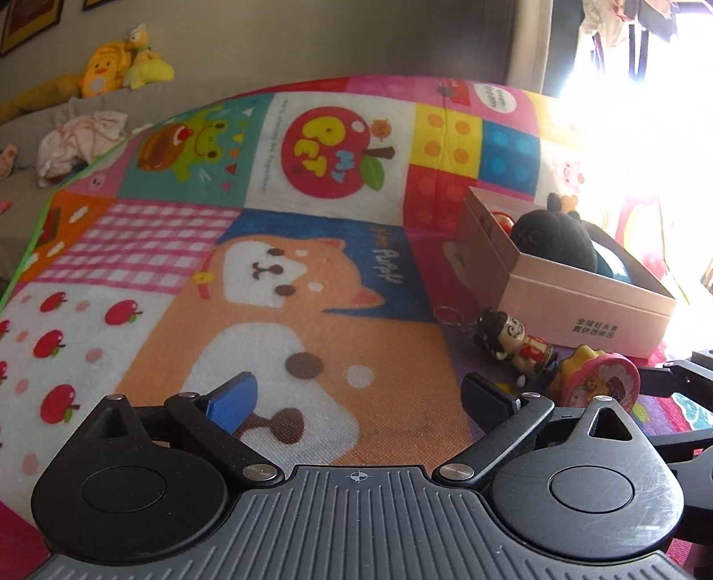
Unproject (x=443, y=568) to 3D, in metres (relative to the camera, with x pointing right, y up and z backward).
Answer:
(0.013, -0.041, -0.036)

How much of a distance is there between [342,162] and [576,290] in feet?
1.026

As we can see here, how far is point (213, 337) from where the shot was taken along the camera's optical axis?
197 millimetres

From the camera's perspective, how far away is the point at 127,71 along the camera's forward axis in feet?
2.678

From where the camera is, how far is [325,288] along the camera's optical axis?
26.3 centimetres

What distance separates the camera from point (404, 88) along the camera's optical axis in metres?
0.417

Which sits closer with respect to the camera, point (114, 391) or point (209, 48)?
point (114, 391)

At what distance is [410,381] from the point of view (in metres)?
0.191

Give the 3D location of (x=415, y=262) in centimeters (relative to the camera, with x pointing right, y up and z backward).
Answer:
(5.8, 3.2, -32.6)

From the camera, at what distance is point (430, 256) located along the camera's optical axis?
1.123 ft

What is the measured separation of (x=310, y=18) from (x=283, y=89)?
0.882 metres

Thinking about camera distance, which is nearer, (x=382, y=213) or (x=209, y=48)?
(x=382, y=213)

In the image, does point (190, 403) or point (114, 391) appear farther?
point (114, 391)

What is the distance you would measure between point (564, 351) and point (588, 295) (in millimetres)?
51

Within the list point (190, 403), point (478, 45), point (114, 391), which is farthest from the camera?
point (478, 45)

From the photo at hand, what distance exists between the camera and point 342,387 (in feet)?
0.592

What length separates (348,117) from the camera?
39.8cm

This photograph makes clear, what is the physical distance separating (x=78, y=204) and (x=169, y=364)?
367 millimetres

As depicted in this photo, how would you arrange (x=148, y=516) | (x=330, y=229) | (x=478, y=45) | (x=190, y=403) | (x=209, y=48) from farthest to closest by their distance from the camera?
1. (x=209, y=48)
2. (x=478, y=45)
3. (x=330, y=229)
4. (x=190, y=403)
5. (x=148, y=516)

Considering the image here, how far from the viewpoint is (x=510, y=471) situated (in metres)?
0.058

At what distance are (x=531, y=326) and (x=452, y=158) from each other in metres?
0.277

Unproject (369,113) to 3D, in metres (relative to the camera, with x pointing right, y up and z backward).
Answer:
(0.016, 0.242, -0.401)

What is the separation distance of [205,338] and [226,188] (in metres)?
0.258
